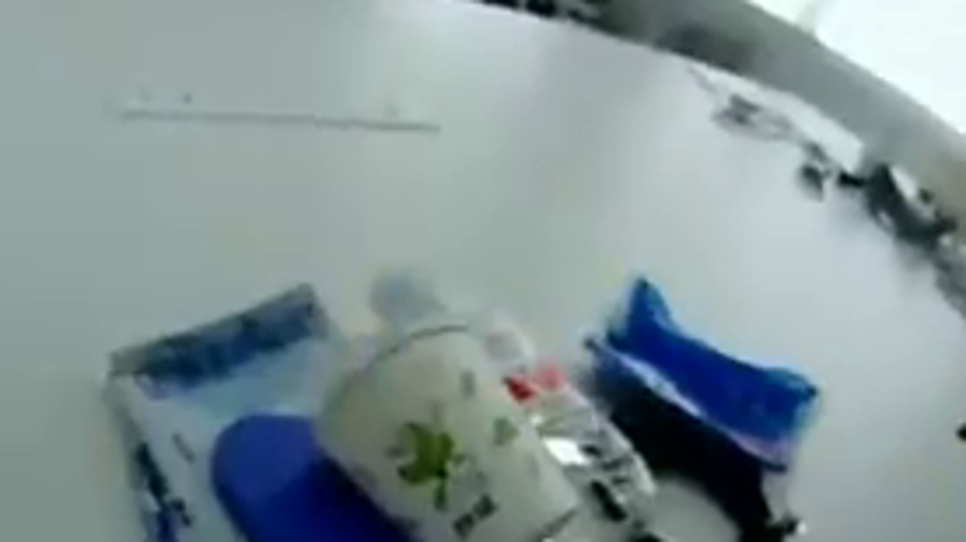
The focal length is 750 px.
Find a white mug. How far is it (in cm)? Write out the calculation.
Pixel: (421, 421)
Opposite edges: (385, 512), (509, 399)
Apparent size = √((509 - 385)² + (512 - 399)²) = 168 px
Actual size ≈ 5.8 cm
Depth = focal length × actual size / apparent size = 750 × 5.8 / 168 = 25.9 cm
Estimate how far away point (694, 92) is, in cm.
128.7
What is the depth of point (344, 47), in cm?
79.1
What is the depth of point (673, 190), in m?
0.763
